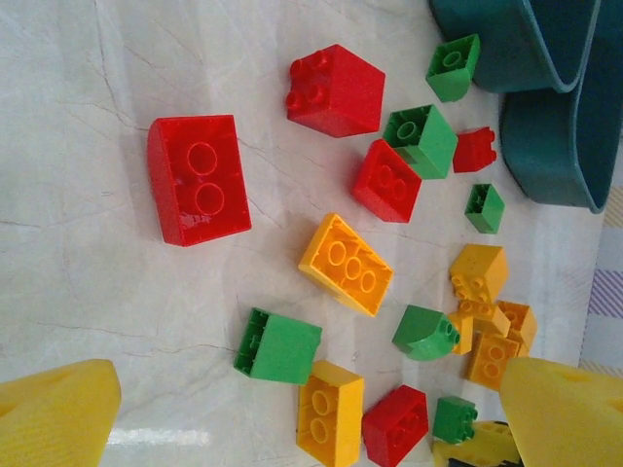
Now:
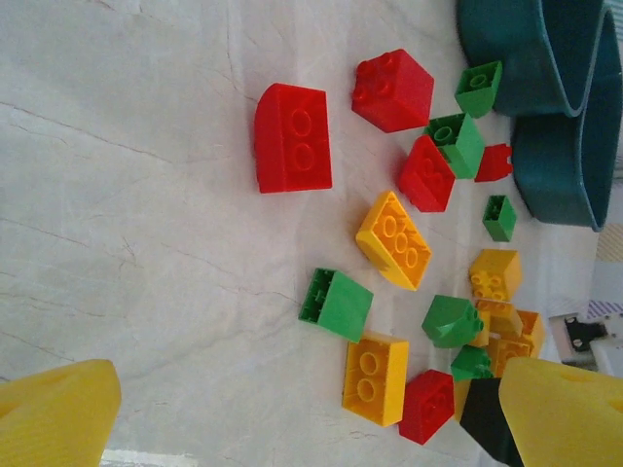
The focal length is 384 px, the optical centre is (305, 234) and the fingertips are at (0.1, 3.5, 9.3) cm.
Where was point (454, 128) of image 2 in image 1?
[418, 124]
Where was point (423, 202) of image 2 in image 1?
[384, 213]
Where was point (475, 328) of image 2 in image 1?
[450, 341]
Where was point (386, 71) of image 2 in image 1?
[322, 72]
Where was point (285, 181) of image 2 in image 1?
[183, 235]
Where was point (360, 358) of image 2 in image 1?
[312, 395]
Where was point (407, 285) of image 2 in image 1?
[364, 311]
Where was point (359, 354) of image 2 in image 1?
[311, 391]
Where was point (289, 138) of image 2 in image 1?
[186, 181]
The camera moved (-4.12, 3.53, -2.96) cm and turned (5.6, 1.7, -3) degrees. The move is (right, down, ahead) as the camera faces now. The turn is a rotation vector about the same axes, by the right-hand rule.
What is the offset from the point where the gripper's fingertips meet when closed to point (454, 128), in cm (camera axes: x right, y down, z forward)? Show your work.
Same point in image 1: (418, 124)
Lens distortion: small
Corrected for the turn = (418, 124) rotated by (-5.6, -1.7, 3) degrees = (408, 170)
Disparity in x = 408 - 454 = -46 px
Pixels from centre = 408 - 305 = 103 px
Depth = (focal length * move right - pixels from centre * move ahead) / disparity = (384 * (-4.12) - 103 * (-2.96)) / (-46) = (-1582.08 - (-304.88)) / (-46) = -1277.2 / (-46) = 27.8 cm
Right of the camera = (x - centre x) * depth / focal length = (454 - 305) * 27.8 / 384 = 10.8 cm
Down from the camera = (y - centre y) * depth / focal length = (128 - 234) * 27.8 / 384 = -7.7 cm
From the fingertips = (right, down, depth) - fingertips = (10.8, -7.7, 27.8) - (0.1, 3.5, 9.3) = (10.7, -11.2, 18.5) cm
Between the fingers? no
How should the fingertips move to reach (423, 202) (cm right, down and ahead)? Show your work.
Same point in image 1: (384, 213)
Lens distortion: small
Corrected for the turn = (384, 213) rotated by (-5.6, -1.7, 3) degrees = (372, 254)
Disparity in y = 254 - 202 = 52 px
Pixels from centre = 254 - 234 = 20 px
Depth = (focal length * move down - pixels from centre * move ahead) / disparity = (384 * 3.53 - 20 * (-2.96)) / 52 = (1355.52 - (-59.2)) / 52 = 1414.72 / 52 = 27.2 cm
Right of the camera = (x - centre x) * depth / focal length = (423 - 305) * 27.2 / 384 = 8.4 cm
Down from the camera = (y - centre y) * depth / focal length = (202 - 234) * 27.2 / 384 = -2.3 cm
From the fingertips = (right, down, depth) - fingertips = (8.4, -2.3, 27.2) - (0.1, 3.5, 9.3) = (8.3, -5.8, 17.9) cm
Between the fingers? no
